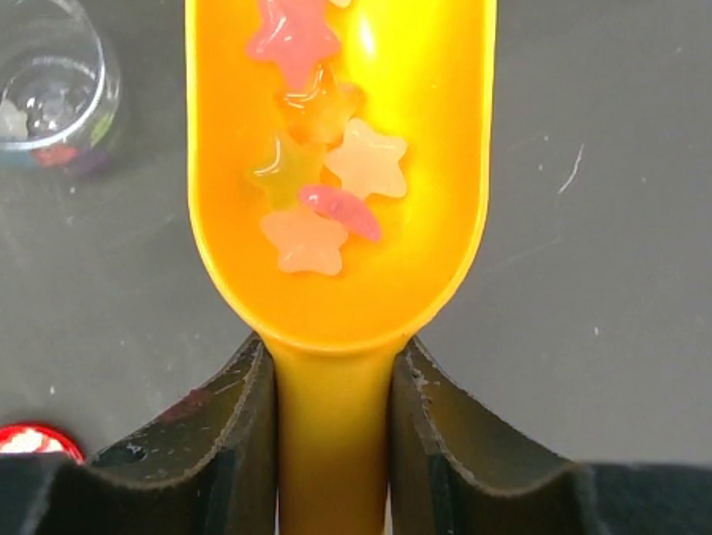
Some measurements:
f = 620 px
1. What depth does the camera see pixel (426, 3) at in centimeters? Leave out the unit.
11.6
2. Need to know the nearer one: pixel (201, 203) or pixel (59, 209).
pixel (201, 203)
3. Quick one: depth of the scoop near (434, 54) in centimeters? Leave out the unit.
11.7
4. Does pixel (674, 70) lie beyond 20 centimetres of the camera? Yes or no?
Yes.
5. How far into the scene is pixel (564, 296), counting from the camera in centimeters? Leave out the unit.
44.7
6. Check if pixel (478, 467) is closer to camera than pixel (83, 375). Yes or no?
Yes.
